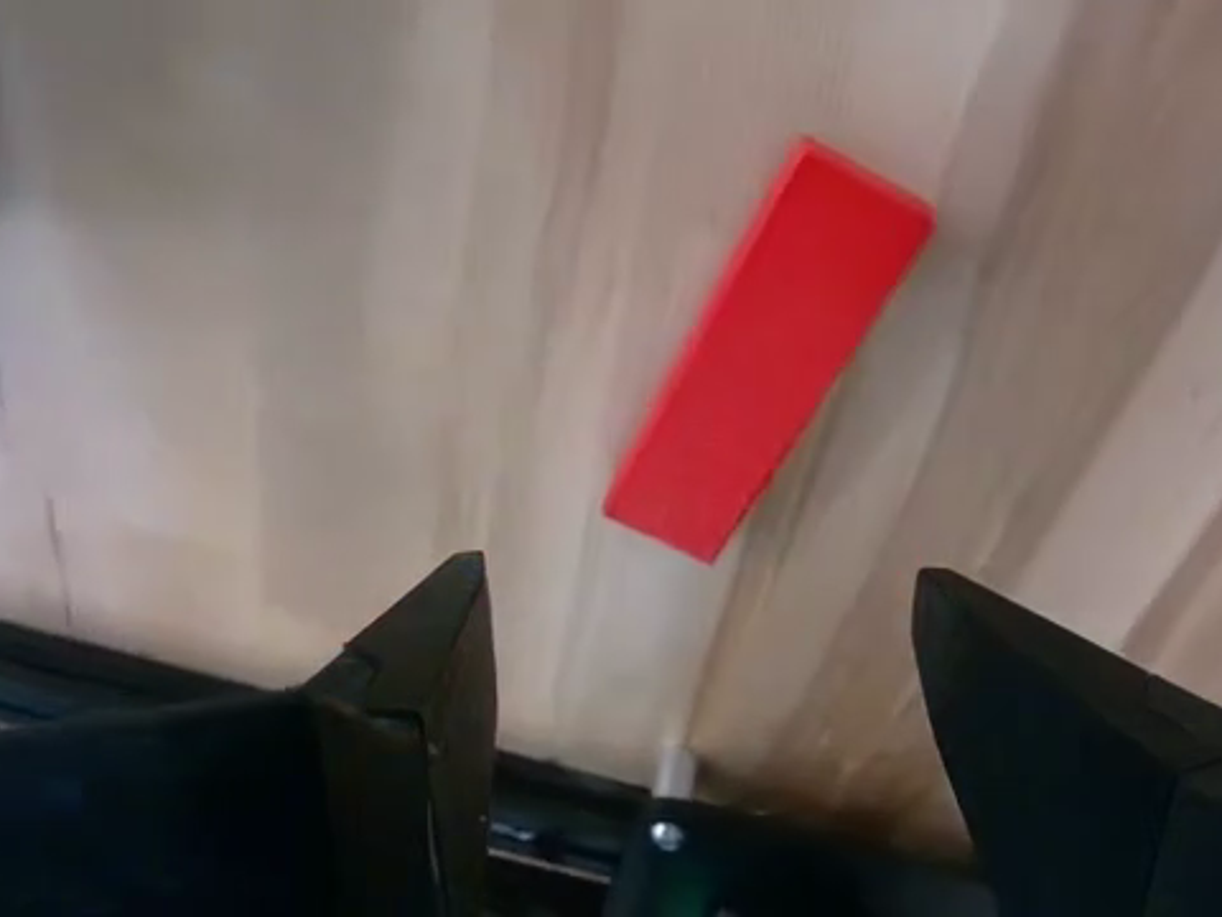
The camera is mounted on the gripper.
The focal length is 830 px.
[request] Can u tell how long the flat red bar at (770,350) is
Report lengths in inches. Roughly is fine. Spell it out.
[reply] Three inches.
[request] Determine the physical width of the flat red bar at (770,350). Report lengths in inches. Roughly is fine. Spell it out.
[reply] One inch.
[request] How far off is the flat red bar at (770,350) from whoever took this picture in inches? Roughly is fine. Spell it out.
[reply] Six inches.
